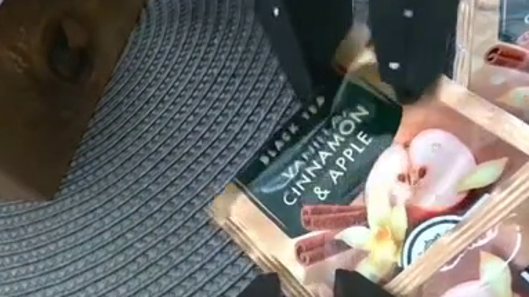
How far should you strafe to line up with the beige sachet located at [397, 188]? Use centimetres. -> right 1.8
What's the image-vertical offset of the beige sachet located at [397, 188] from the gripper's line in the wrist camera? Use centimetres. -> up 2.7
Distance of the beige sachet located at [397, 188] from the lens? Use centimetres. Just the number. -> 9.3
